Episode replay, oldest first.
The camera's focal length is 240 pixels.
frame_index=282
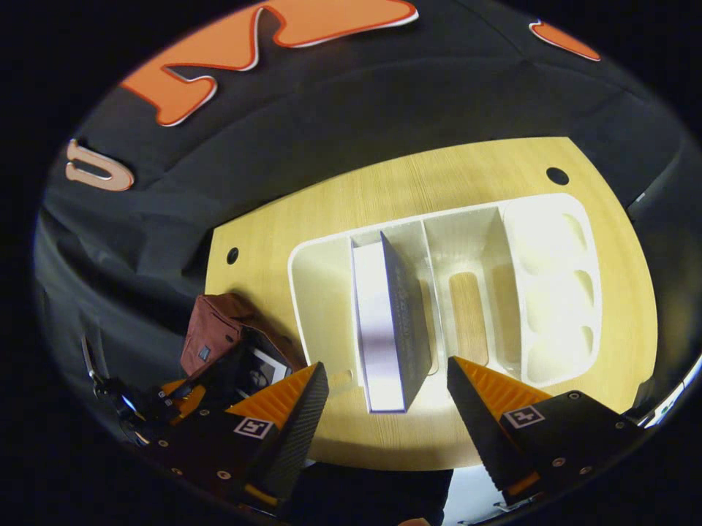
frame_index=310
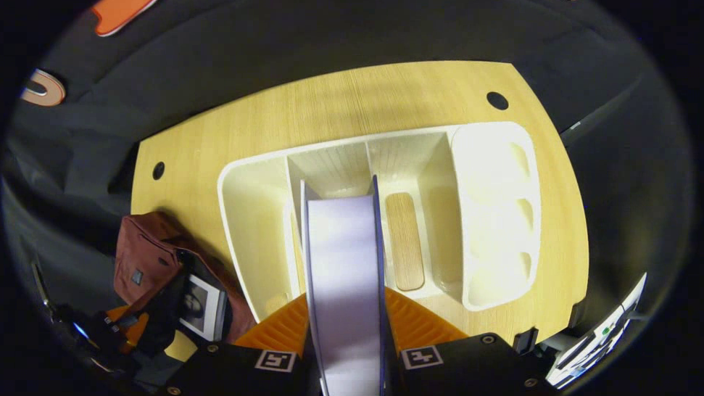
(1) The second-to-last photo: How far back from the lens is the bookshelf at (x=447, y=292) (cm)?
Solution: 34.7 centimetres.
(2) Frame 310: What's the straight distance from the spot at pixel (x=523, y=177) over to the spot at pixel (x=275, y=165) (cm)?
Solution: 26.7 centimetres.
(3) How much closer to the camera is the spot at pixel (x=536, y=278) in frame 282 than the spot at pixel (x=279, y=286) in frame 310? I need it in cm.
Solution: 15.2 centimetres.
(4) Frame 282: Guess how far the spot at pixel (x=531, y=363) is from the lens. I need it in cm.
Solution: 16.0 centimetres.
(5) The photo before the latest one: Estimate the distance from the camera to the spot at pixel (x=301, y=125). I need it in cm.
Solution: 29.8 centimetres.
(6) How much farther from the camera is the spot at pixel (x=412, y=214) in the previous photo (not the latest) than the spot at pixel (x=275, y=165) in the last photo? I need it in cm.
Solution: 19.4 centimetres.
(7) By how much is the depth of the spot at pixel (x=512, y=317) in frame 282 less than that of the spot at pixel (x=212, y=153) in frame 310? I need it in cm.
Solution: 23.2 centimetres.
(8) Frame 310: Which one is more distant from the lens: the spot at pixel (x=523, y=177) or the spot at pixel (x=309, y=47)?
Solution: The spot at pixel (x=309, y=47).
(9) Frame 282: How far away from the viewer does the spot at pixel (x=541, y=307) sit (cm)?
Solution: 16.7 centimetres.
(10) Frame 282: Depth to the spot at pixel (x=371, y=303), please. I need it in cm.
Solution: 17.0 centimetres.
